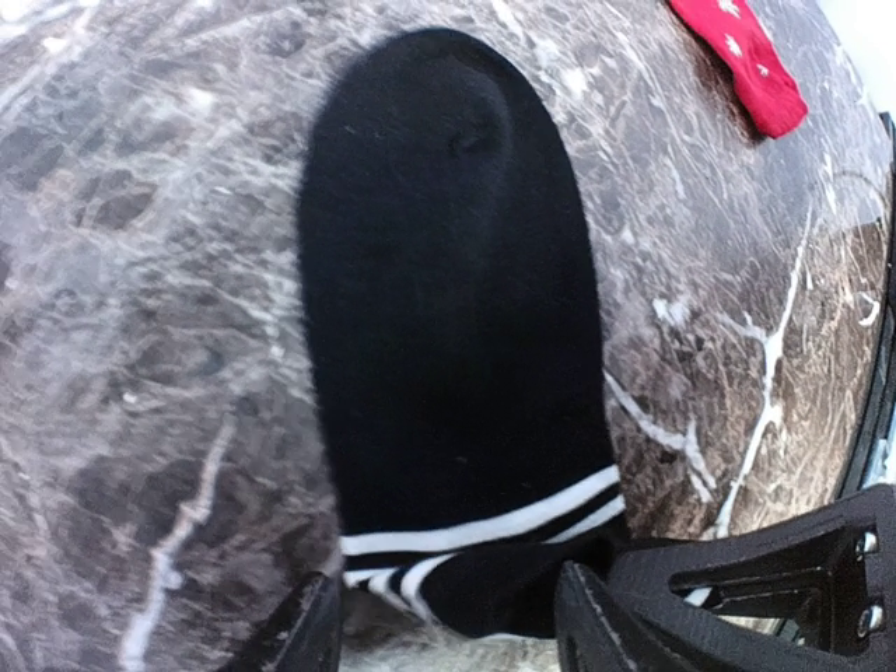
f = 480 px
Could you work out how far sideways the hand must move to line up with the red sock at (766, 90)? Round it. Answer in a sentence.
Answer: The left/right displacement of the red sock at (766, 90) relative to the tool tip is 16cm to the right.
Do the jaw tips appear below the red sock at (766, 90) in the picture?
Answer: Yes.
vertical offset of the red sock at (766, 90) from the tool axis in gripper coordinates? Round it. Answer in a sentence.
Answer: In the gripper's frame, the vertical correction needed to align with the red sock at (766, 90) is 13cm up.
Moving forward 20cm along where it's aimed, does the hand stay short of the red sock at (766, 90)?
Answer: No
